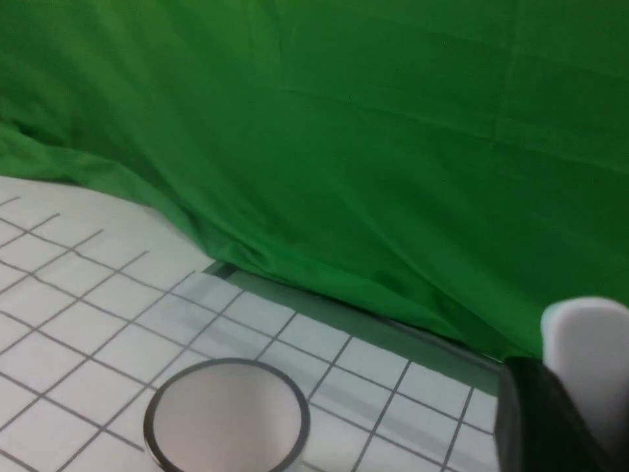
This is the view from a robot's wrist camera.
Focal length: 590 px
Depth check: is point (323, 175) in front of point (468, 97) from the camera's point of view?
no
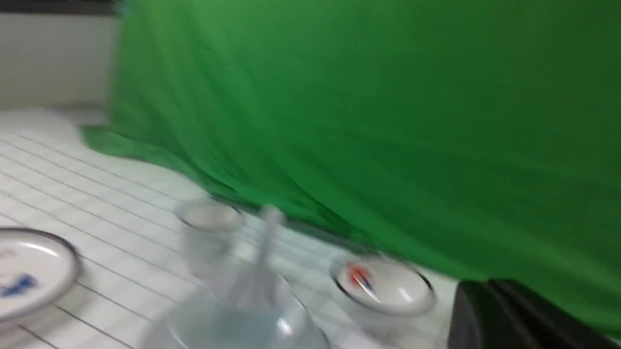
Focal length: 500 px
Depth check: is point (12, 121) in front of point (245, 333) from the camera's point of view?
no
